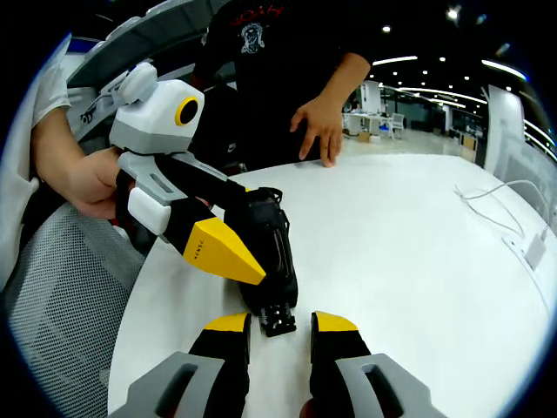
For the log: distance between the surface at (398, 228) and the surface at (397, 98)? Answer in a sentence. -> As the crow flies, the surface at (398, 228) to the surface at (397, 98) is 594.2 cm.
For this image, is the tape measure at (271, 247) less than 6 cm away from the camera? Answer yes or no. -> No
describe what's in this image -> A wide-angle view over a white table, with gripper jaws at the bottom edge, a hand holding a white, black and yellow device around a black object, and a person in a dark shirt resting a hand on the table in an office-like space.
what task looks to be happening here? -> Someone seems to be using a handheld yellow-tipped gripper to handle a black object on the table.
What is the Euclidean distance between the surface at (219, 248) and the surface at (399, 162)? Answer in a sentence. -> The distance from the surface at (219, 248) to the surface at (399, 162) is 49.8 cm.
